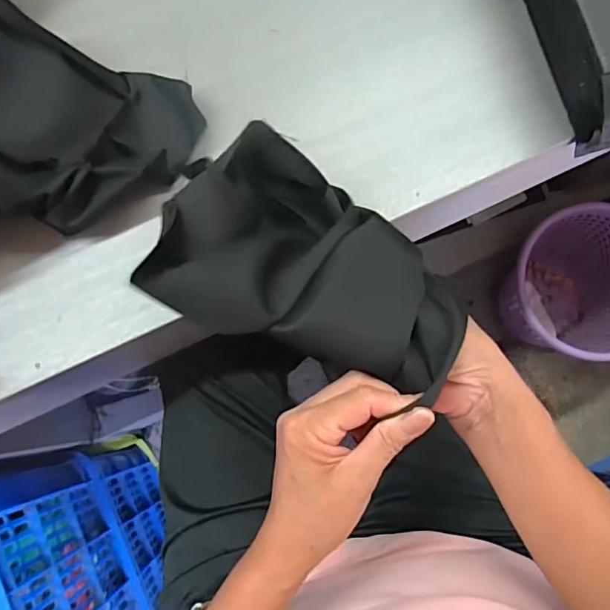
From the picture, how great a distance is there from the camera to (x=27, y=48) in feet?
1.35

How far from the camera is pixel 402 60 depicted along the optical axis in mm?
483

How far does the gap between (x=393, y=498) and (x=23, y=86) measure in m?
0.46

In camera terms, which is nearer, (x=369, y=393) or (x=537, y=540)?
(x=369, y=393)

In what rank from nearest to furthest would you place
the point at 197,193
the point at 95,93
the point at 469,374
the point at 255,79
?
the point at 197,193
the point at 469,374
the point at 95,93
the point at 255,79

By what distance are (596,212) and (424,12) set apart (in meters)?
0.61

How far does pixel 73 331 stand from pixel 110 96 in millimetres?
190

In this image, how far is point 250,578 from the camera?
0.31m

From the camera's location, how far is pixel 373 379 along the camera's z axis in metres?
0.32

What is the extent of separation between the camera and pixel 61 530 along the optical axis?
69.9 centimetres

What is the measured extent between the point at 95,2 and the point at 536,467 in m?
0.52

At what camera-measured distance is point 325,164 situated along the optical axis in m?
0.46

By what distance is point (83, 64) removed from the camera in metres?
0.43

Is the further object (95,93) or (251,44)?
(251,44)

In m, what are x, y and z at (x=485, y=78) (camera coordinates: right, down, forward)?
(0.164, -0.202, 0.469)

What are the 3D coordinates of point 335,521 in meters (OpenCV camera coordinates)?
(0.019, 0.126, 0.299)

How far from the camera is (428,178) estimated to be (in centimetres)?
45.1

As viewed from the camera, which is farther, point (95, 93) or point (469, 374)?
point (95, 93)

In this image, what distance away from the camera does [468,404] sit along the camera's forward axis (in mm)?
341

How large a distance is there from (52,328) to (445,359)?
0.31 metres

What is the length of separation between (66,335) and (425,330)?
0.28 m

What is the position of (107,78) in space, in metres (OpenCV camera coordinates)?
(-0.155, -0.180, 0.434)

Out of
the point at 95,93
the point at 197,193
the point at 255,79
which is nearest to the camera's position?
the point at 197,193
